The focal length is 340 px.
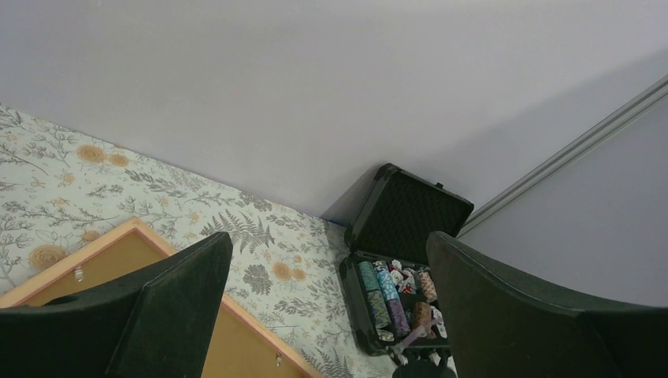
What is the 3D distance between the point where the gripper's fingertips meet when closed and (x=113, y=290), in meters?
0.086

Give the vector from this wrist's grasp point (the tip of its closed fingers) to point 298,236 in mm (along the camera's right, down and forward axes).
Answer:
(-82, 80, 609)

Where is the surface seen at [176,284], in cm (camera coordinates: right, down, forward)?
(-4.5, 2.6, 9.5)

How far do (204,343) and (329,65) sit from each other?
20.60 inches

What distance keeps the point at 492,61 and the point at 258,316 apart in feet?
2.028

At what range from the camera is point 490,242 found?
94.3 cm

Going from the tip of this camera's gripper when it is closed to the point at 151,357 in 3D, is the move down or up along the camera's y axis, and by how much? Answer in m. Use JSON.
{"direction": "down", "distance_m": 0.022}

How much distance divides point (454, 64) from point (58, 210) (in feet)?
2.212

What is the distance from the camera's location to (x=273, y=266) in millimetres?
656

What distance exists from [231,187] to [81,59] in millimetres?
333

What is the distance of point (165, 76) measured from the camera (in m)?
0.529

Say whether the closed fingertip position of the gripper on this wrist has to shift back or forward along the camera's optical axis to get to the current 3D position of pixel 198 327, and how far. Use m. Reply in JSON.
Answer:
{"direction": "back", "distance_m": 0.038}

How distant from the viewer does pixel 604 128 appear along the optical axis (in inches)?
31.10

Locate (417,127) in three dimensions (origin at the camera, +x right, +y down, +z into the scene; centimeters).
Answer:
(17.1, -13.6, 70.3)

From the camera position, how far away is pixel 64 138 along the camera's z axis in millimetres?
548

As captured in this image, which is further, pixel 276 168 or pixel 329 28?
pixel 276 168

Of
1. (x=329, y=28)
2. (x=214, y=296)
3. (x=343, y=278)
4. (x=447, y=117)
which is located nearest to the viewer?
(x=214, y=296)

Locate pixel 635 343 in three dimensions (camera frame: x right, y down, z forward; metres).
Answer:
(0.045, 0.023, 0.050)

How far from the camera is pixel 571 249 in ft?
2.577

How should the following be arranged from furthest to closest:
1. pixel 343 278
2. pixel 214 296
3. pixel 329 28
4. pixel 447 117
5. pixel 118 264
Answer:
pixel 343 278 → pixel 447 117 → pixel 329 28 → pixel 118 264 → pixel 214 296

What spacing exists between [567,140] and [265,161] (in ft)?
2.387

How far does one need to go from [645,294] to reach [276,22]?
0.855 m

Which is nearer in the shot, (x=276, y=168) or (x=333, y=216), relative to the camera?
(x=276, y=168)

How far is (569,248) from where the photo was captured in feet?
2.592

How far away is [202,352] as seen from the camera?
0.381ft

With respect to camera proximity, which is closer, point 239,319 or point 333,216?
point 239,319

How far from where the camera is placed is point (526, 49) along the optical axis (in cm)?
61.6
